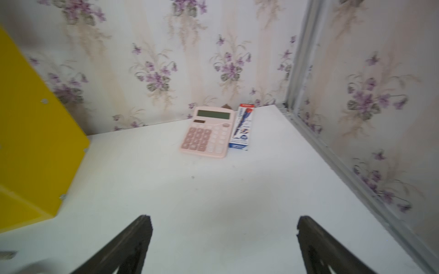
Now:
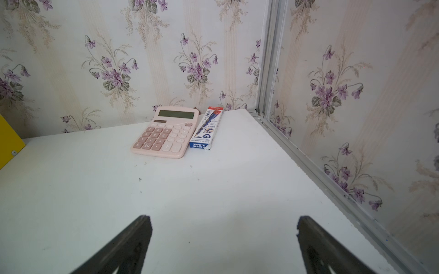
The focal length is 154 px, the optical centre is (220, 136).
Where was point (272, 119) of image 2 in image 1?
[300, 114]
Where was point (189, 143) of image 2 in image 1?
[229, 144]
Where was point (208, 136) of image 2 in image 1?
[245, 137]
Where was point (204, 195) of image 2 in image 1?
[250, 194]
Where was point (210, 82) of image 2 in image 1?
[242, 80]
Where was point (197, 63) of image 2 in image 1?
[231, 62]
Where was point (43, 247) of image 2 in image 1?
hidden
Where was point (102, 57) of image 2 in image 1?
[146, 61]
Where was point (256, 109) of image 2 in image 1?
[284, 104]
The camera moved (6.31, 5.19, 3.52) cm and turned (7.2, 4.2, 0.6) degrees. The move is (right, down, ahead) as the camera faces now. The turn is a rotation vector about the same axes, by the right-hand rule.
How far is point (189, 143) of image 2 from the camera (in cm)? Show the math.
Match in image 1: (229, 144)
Lens distortion: small
With the camera's turn undone = (229, 144) rotated by (-7.2, -4.2, -0.6) degrees = (218, 164)
Parallax in x = 218 - 189 = 29 px
Pixels from centre = 218 - 220 = -2 px
Depth = (focal length * move right - pixels from centre * move ahead) / parallax = (154 * 6.31 - (-2) * 3.52) / 29 = (971.74 - (-7.04)) / 29 = 978.78 / 29 = 33.8 cm
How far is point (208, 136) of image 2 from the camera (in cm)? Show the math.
Match in image 1: (245, 137)
Lens distortion: small
With the camera's turn undone = (245, 137) rotated by (-7.2, -4.2, -0.6) degrees = (234, 156)
Parallax in x = 234 - 208 = 26 px
Pixels from centre = 234 - 220 = 14 px
Depth = (focal length * move right - pixels from centre * move ahead) / parallax = (154 * 6.31 - 14 * 3.52) / 26 = (971.74 - 49.28) / 26 = 922.46 / 26 = 35.5 cm
